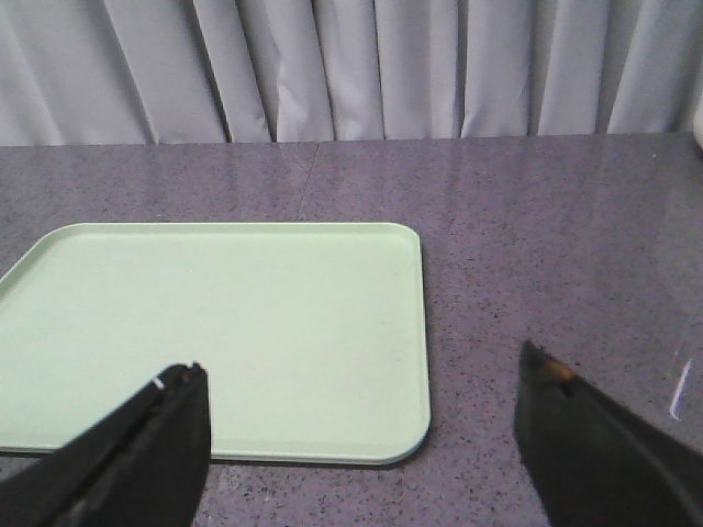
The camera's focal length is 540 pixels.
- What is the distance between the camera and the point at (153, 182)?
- That's 67.0 centimeters.
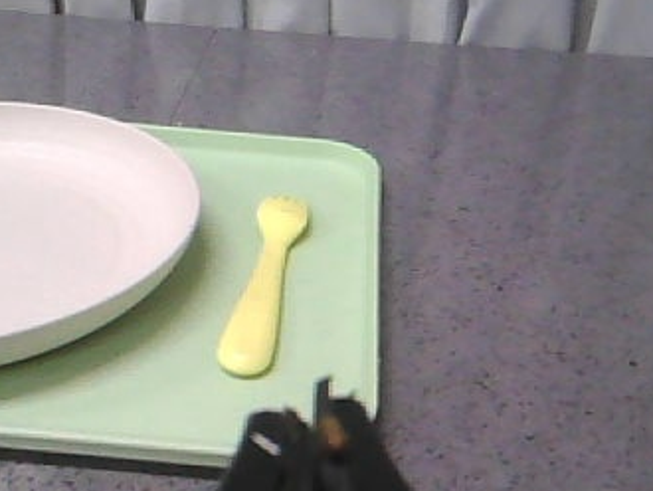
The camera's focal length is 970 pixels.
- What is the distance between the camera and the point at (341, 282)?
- That's 45.0 centimeters.
